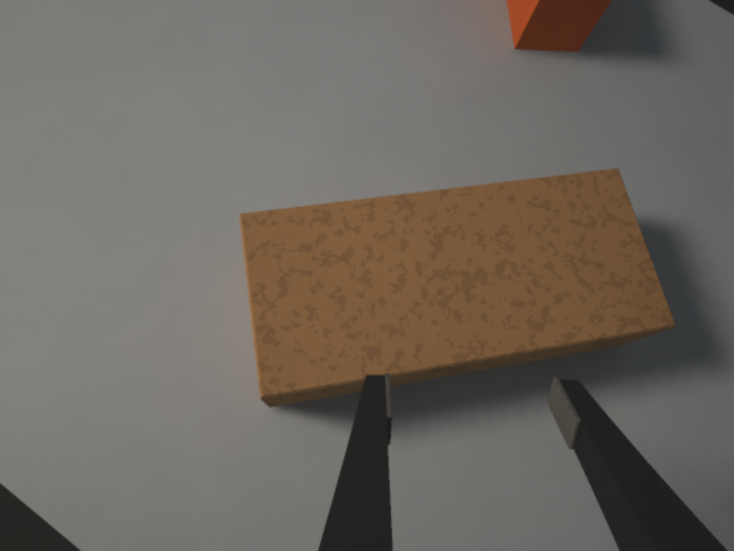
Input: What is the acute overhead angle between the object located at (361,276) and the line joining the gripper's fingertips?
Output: 12°
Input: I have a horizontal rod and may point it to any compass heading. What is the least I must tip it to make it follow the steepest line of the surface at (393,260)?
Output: 0°
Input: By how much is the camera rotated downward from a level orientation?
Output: 71°
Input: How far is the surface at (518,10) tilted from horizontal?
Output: 90°
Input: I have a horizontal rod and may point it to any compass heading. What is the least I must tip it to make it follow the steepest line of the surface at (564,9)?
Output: 90°
